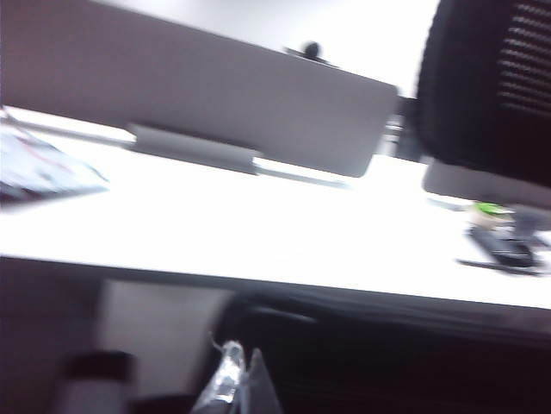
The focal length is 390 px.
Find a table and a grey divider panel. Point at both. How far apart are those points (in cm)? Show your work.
Table: at (259, 234), depth ≈ 75.4 cm
Grey divider panel: at (216, 96), depth ≈ 112.1 cm
Gap in the image plane ≈ 39.8 cm
Depth gap = 112.1 - 75.4 = 36.7 cm
Total distance = √(gap in the image plane² + depth gap²) = √(39.8² + 36.7²) = 54.1 cm
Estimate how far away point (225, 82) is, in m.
1.107
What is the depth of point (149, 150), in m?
1.063
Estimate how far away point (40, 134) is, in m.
0.945
